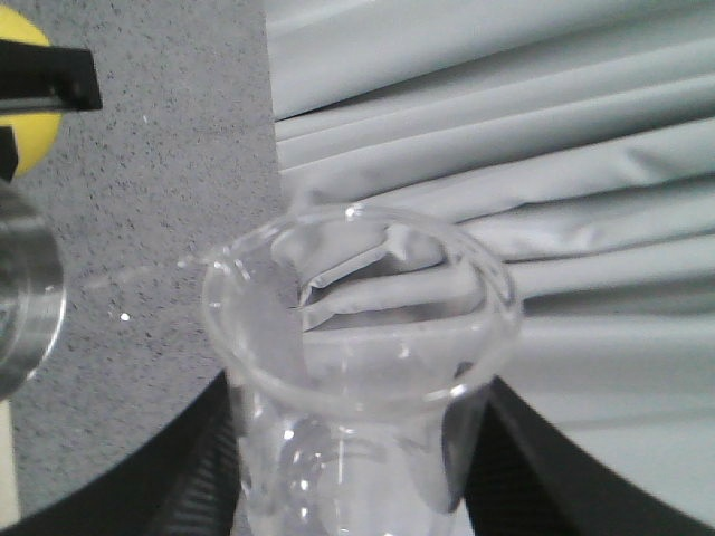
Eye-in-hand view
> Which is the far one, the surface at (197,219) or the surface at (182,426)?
The surface at (197,219).
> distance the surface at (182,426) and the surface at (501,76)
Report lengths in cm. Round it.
52 centimetres.
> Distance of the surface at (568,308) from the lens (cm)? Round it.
49 centimetres.
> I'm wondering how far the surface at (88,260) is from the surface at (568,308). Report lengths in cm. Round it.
38 centimetres.
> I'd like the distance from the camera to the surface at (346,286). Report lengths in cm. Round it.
13 centimetres.
